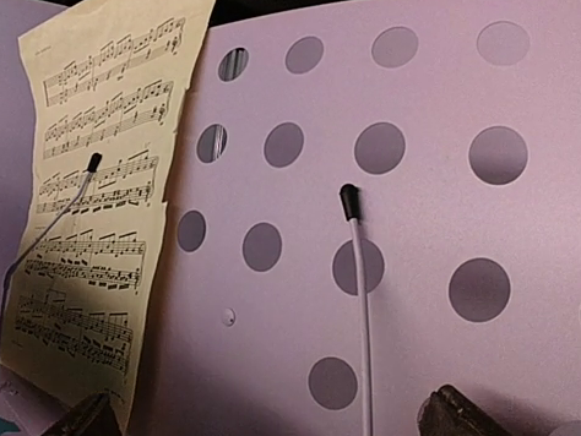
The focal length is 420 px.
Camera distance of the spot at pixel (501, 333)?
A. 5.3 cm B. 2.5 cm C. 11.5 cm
C. 11.5 cm
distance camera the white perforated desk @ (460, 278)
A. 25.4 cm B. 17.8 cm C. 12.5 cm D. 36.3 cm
C. 12.5 cm
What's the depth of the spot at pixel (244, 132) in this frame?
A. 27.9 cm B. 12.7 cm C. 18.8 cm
C. 18.8 cm
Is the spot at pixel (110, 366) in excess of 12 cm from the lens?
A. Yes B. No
A. Yes
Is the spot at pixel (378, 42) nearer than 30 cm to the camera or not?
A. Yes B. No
A. Yes
